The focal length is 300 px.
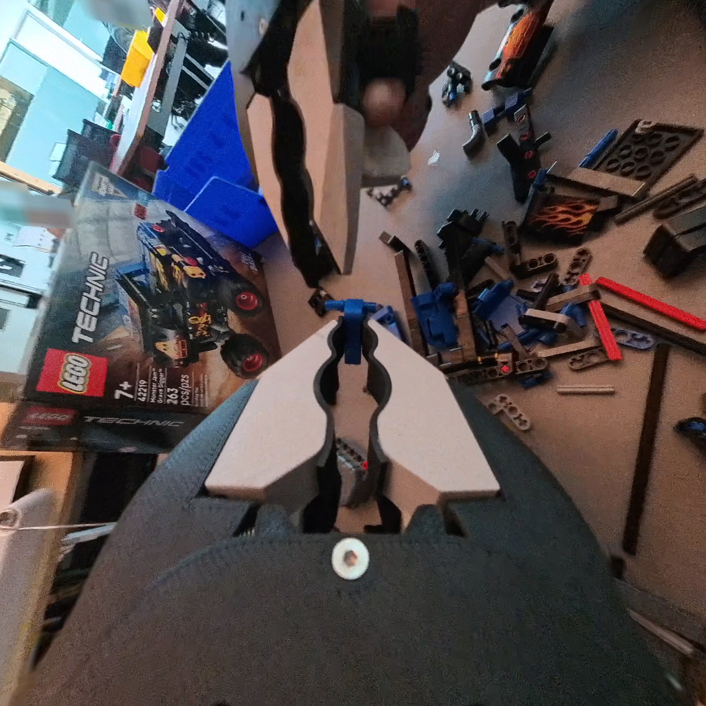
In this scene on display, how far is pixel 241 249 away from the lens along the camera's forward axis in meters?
0.40

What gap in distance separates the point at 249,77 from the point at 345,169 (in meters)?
0.09

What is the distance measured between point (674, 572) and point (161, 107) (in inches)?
103.26

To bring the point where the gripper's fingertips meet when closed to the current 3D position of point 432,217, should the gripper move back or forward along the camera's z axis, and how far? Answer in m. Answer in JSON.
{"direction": "forward", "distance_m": 0.093}

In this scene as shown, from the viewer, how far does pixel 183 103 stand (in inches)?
99.01

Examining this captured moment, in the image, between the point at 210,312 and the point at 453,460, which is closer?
the point at 453,460

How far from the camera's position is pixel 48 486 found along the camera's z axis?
209 millimetres

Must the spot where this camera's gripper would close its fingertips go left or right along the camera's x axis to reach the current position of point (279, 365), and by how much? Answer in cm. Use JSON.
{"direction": "left", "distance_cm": 2.5}

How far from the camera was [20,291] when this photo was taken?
4.91 metres

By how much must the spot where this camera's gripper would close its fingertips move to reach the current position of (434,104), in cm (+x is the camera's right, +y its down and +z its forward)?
(7.4, -21.2, 12.0)

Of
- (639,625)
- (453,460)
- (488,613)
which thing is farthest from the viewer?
(639,625)

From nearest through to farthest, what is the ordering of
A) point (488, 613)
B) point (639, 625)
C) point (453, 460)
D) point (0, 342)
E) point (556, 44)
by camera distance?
point (488, 613) < point (453, 460) < point (639, 625) < point (556, 44) < point (0, 342)

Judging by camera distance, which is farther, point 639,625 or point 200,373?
point 200,373

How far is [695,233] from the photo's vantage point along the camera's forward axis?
126 millimetres

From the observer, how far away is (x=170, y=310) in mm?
258

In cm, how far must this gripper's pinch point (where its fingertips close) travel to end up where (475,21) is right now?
31.9

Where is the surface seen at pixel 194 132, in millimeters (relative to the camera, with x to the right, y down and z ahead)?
(-252, -350, 471)

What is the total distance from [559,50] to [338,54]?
0.21 metres

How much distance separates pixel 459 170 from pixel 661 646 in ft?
0.96

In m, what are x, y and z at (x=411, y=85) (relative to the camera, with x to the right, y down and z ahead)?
(0.026, -0.121, 0.134)

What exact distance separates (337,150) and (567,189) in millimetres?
153

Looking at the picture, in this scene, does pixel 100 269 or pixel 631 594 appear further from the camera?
pixel 100 269

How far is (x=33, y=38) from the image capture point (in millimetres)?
4194

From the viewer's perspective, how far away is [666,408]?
0.13 m

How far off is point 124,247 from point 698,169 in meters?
0.39

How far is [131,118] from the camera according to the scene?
1.94 metres

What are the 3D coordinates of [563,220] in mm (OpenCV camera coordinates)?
(119, -75, 168)
